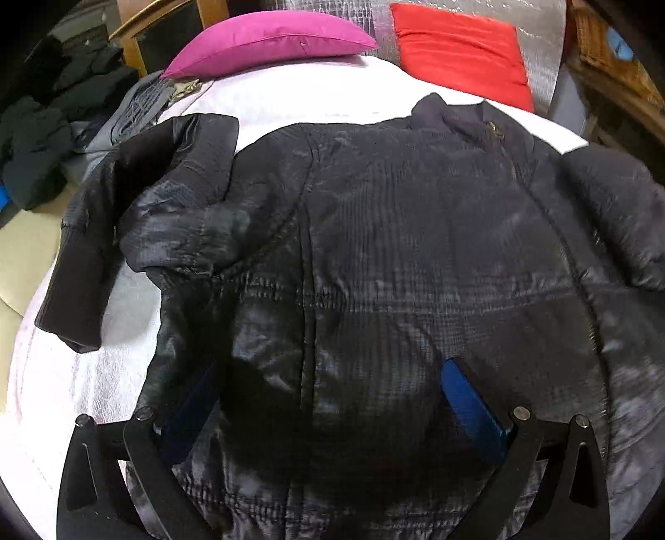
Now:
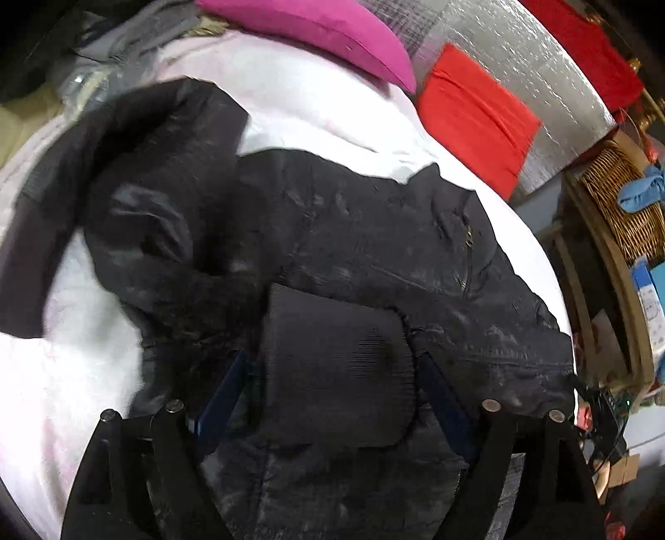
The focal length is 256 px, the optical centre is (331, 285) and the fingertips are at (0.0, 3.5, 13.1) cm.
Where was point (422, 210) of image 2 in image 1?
[435, 126]
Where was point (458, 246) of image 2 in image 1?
[489, 143]
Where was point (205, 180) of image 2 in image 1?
[211, 166]
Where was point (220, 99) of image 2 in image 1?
[208, 118]
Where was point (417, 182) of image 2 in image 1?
[421, 109]
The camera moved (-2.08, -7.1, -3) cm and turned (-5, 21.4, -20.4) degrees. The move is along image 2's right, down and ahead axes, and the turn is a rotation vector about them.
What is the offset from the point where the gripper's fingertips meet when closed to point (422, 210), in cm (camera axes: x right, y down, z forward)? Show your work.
Same point in image 1: (435, 126)
Lens distortion: too large to triangulate
Depth by eye ≈ 27.4 cm
Right of the camera ≈ 10.5 cm
Down from the camera ≈ -8.7 cm
From the fingertips = (right, down, depth) − fingertips = (10.5, -8.7, 27.4) − (0.0, 3.5, 13.1) = (10.5, -12.2, 14.3) cm
Between the fingers? no
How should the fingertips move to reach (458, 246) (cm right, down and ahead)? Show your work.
Same point in image 1: (489, 143)
Lens distortion: too large to triangulate
Depth by eye ≈ 27.2 cm
Right of the camera ≈ 15.0 cm
Down from the camera ≈ -4.5 cm
From the fingertips = (right, down, depth) − fingertips = (15.0, -4.5, 27.2) − (0.0, 3.5, 13.1) = (15.0, -8.0, 14.1) cm
Between the fingers? no
